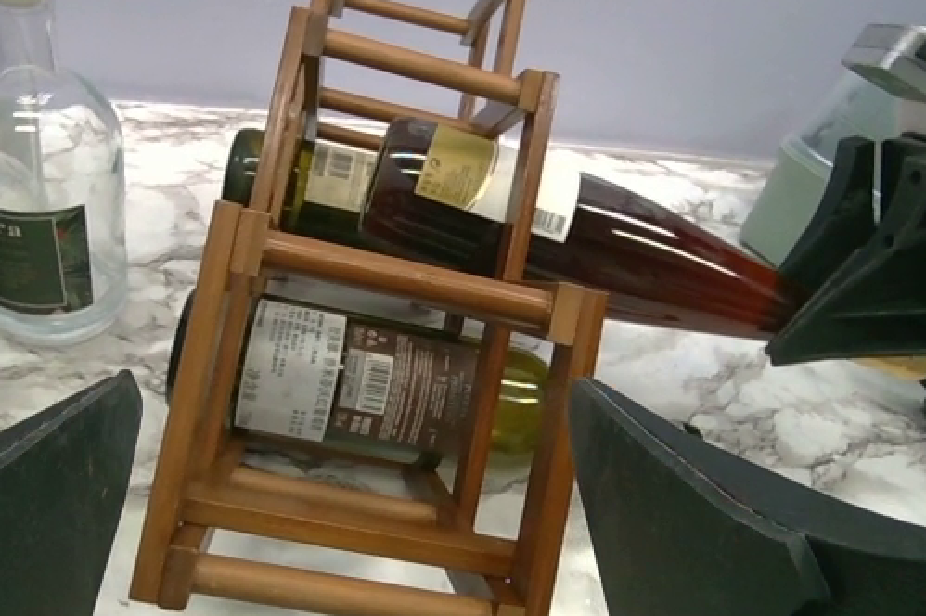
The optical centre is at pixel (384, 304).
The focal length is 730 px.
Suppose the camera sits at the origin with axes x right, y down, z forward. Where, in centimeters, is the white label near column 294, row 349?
-4.5, 2.3, 35.9
